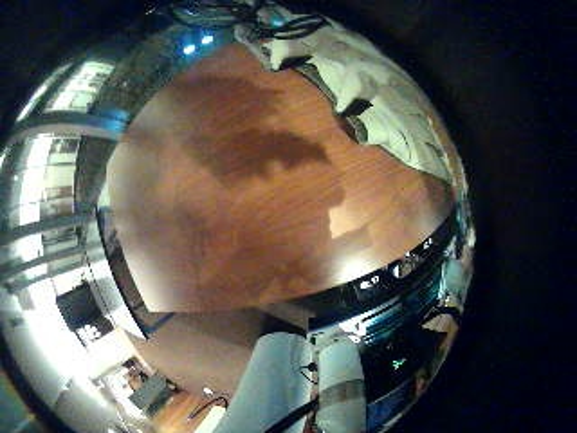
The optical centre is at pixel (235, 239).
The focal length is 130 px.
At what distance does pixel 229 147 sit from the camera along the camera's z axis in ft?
0.630

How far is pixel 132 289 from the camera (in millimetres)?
1998

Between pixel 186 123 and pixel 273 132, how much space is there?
0.182 metres

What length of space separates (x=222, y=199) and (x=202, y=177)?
57 millimetres

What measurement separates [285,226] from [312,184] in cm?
6.9

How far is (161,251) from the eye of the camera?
300 mm

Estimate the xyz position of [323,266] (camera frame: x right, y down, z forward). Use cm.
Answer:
(12.9, 3.8, 17.2)

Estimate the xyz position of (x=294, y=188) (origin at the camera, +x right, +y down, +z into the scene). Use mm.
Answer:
(83, -71, 169)

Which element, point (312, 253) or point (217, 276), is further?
point (217, 276)

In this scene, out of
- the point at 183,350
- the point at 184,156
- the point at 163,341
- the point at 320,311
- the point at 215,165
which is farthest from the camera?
the point at 163,341

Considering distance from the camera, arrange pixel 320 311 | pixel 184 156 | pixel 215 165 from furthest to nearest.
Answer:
pixel 320 311
pixel 184 156
pixel 215 165

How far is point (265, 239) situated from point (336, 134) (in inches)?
7.52

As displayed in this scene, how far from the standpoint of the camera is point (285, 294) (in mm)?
201

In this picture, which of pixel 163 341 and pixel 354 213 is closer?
pixel 354 213

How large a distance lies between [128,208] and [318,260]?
48.2 centimetres

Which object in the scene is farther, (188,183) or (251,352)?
(251,352)

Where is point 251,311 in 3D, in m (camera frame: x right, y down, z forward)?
(0.148, 0.622, 1.093)

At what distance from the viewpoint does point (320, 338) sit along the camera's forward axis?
8.91 inches

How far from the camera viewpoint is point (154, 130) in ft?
0.818

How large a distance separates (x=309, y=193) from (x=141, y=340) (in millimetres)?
4393

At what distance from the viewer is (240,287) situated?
0.231 m

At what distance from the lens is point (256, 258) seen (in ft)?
0.689

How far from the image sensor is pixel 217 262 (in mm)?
241
